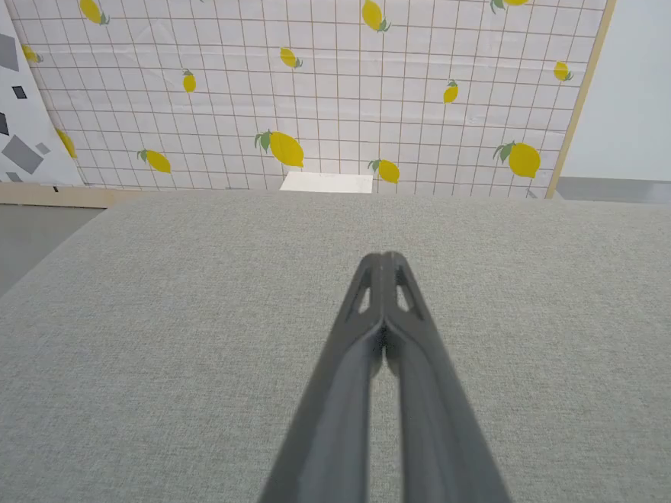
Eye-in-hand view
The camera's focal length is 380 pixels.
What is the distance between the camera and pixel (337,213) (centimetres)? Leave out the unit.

39.9

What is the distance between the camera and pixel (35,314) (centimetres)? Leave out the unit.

30.9

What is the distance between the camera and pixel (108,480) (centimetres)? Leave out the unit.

20.0

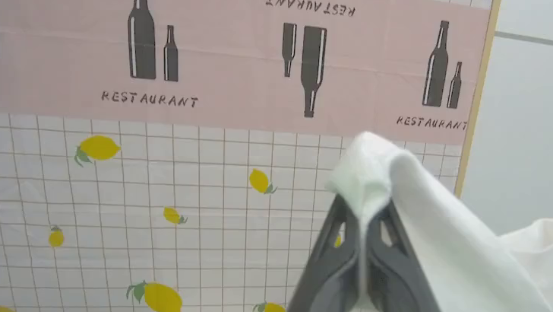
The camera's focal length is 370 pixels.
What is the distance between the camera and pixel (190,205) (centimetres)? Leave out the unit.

84.6

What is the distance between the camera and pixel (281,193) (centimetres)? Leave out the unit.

84.4

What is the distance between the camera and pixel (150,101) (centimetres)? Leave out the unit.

78.2

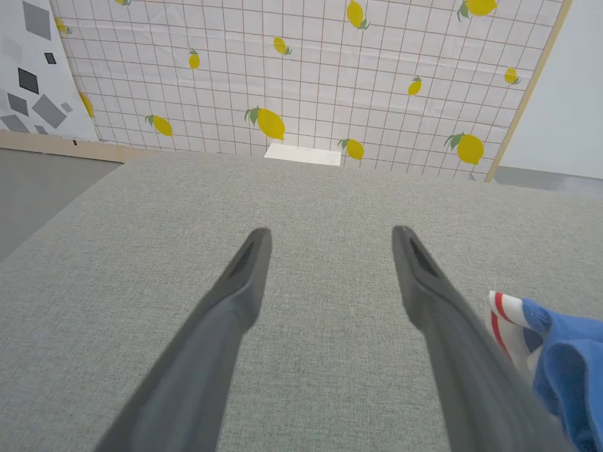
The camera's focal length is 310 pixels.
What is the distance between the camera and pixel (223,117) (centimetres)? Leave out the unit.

91.6

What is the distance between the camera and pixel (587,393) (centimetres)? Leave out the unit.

14.0

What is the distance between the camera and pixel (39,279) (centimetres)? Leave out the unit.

25.9

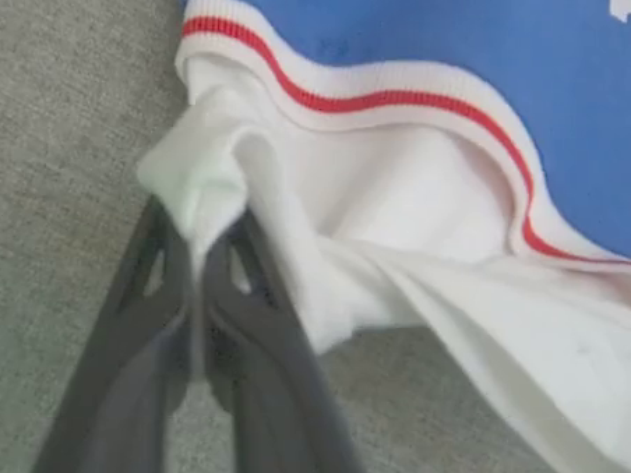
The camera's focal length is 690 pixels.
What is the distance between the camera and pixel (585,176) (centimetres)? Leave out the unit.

20.2

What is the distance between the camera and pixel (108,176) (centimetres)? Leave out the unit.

14.3

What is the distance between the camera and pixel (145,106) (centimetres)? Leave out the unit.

14.7

